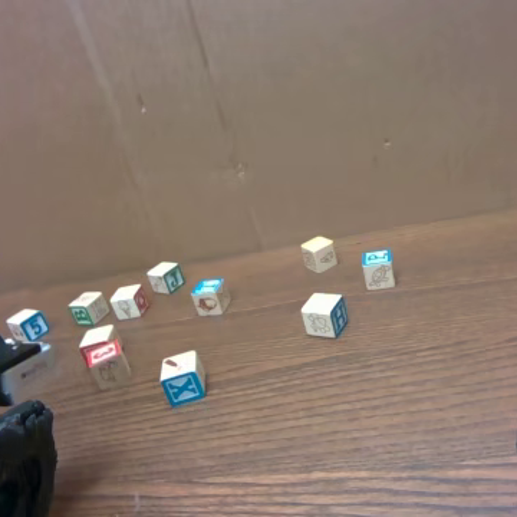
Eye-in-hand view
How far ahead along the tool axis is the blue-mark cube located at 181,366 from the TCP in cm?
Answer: 25.0 centimeters
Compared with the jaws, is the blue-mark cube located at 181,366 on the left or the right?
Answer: left
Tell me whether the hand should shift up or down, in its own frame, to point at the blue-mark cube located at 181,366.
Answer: down
